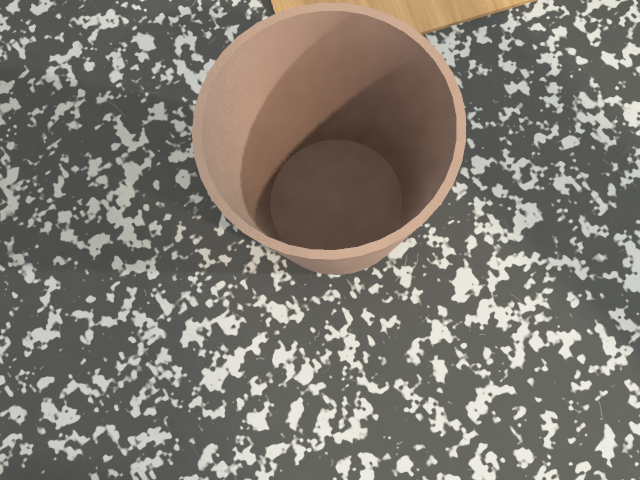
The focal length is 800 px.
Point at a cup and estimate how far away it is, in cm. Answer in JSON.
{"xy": [329, 134], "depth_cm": 34.1}
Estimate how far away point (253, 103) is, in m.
0.29
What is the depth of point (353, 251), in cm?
24.7
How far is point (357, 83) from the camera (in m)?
0.30
